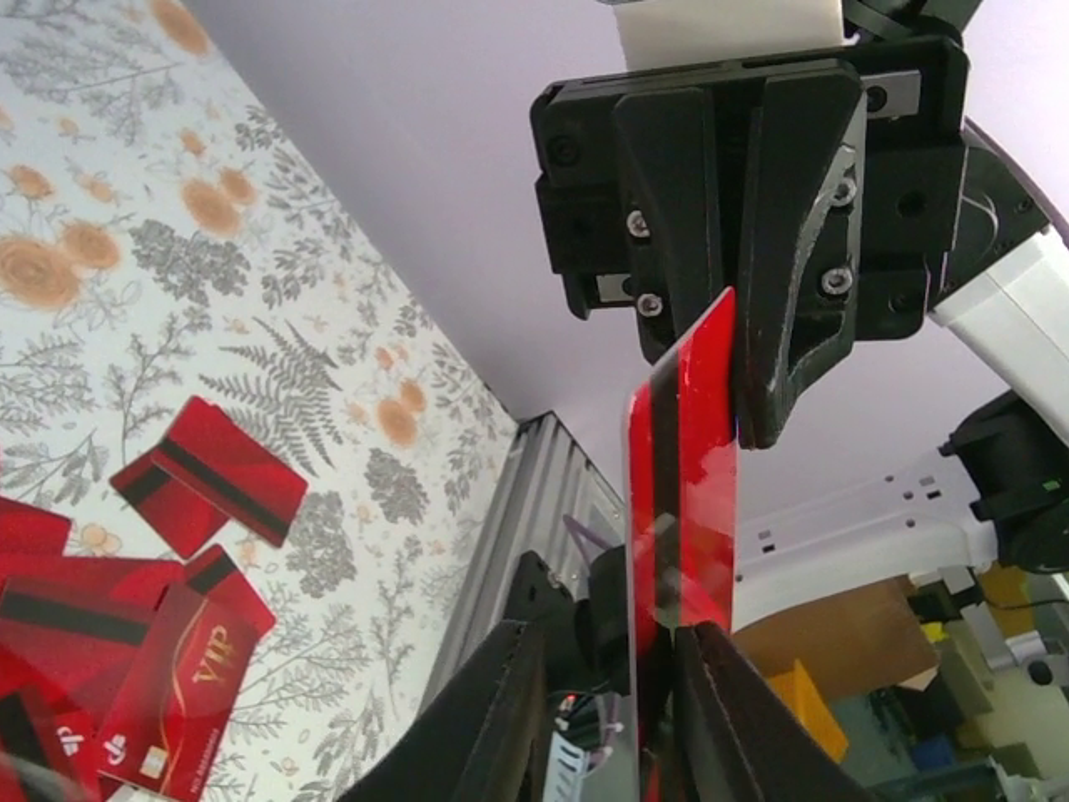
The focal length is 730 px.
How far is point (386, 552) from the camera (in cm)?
48.3
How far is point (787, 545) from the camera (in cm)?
44.9
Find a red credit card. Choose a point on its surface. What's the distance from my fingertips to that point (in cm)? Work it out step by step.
Where the fingertips would meet: pixel (611, 660), depth: about 9.5 cm
Red credit card: pixel (164, 725), depth: about 31.1 cm
Forward = object depth - fingertip depth = 31.1 - 9.5 = 21.6 cm
Right of the fingertips: about -19.0 cm
Down from the fingertips: about 10.8 cm
Distance = sqrt(forward^2 + right^2 + down^2) = sqrt(21.6^2 + (-19.0)^2 + 10.8^2) = 30.7 cm
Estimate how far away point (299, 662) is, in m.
0.386
